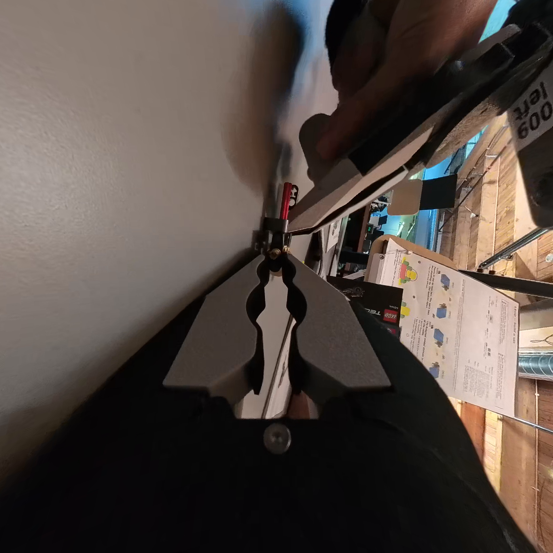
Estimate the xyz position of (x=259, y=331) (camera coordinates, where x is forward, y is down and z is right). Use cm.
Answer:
(8.0, 1.9, -0.6)

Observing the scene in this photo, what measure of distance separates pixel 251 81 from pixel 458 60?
9.6 cm

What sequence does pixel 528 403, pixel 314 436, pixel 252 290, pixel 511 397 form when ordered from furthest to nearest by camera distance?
pixel 528 403 > pixel 511 397 > pixel 252 290 > pixel 314 436

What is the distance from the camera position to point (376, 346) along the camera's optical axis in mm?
75

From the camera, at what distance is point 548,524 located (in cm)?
280.1

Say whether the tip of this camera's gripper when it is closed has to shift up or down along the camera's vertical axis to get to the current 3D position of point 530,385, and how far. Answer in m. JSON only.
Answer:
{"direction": "down", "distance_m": 1.583}

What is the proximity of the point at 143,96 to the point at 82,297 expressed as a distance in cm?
5.5

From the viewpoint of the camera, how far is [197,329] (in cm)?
8.1

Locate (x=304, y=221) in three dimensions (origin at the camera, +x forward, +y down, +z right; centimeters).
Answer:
(15.4, -3.7, 1.9)

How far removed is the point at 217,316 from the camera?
86 millimetres

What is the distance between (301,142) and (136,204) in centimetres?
12.2

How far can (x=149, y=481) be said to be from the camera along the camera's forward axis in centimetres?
4.3

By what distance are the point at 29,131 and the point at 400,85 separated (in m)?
0.15

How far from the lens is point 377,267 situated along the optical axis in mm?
496

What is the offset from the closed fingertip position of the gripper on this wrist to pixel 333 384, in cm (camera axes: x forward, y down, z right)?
(-8.8, 4.5, 1.6)

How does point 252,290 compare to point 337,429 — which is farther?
point 252,290

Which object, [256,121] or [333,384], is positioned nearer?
[333,384]

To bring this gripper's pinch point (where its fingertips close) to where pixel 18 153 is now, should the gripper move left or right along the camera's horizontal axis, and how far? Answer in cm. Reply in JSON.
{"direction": "left", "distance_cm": 4.7}

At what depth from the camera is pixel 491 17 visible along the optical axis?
435.1 cm

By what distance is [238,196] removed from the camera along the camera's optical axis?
11.6 centimetres

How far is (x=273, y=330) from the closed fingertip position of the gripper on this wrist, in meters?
0.09

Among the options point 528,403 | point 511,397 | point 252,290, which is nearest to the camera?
point 252,290

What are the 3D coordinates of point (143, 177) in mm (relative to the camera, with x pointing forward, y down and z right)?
(66, -28, -38)

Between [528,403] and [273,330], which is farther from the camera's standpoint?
[528,403]

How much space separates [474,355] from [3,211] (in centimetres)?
72.3

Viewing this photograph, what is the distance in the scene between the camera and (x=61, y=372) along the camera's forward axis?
56 millimetres

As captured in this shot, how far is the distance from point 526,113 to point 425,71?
0.07 metres
